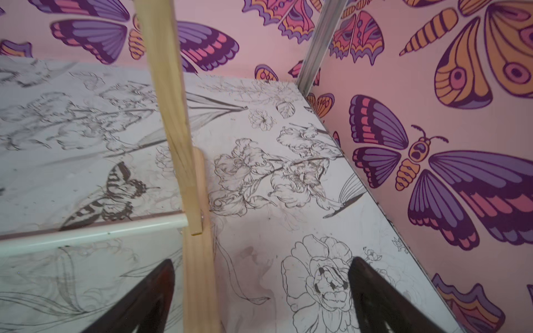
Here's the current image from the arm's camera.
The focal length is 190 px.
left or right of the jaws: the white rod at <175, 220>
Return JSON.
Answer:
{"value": "left"}
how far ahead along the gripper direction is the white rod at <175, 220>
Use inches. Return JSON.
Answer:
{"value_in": 3.4}
